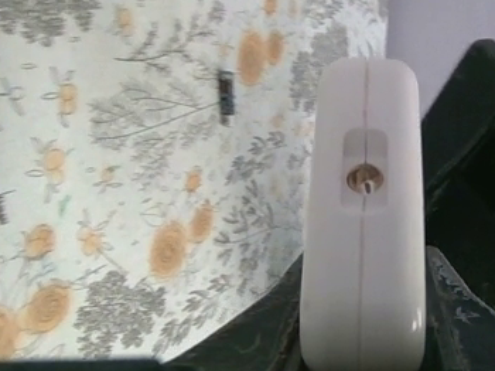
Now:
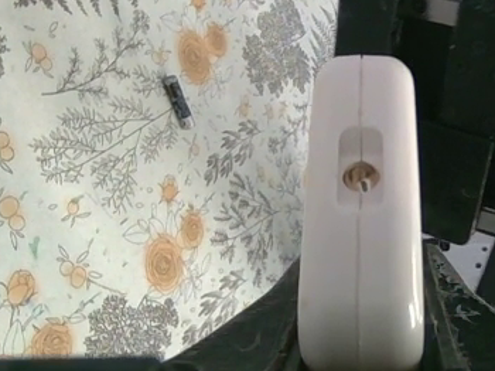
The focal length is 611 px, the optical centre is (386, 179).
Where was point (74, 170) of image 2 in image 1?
[119, 139]
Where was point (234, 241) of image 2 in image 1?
[233, 245]
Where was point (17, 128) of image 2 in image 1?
[84, 84]
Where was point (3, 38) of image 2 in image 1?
out of view
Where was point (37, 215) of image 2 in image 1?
[75, 175]
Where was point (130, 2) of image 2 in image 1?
out of view
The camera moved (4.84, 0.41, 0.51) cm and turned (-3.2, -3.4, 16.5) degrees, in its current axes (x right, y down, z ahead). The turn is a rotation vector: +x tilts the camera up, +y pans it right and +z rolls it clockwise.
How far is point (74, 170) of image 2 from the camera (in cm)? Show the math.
Same point in image 1: (119, 139)
Lens distortion: small
Without the rotation = (119, 139) rotated by (3.2, 3.4, -16.5) degrees = (155, 177)
Shift in x = 155 − 74 = 81 px
Pixels from centre = 155 − 386 = -231 px
Depth = (focal length × move right − pixels from centre × move ahead) / shift = (611 × 4.84 − (-231) × 0.51) / 81 = (2957.24 − (-117.81)) / 81 = 3075.05 / 81 = 38.0 cm
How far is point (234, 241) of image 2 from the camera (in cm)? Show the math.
Same point in image 1: (233, 245)
Lens distortion: small
Without the rotation = (233, 245) rotated by (3.2, 3.4, -16.5) degrees = (291, 245)
Shift in x = 291 − 234 = 57 px
Pixels from centre = 291 − 386 = -95 px
Depth = (focal length × move right − pixels from centre × move ahead) / shift = (611 × 4.84 − (-95) × 0.51) / 57 = (2957.24 − (-48.45)) / 57 = 3005.69 / 57 = 52.7 cm
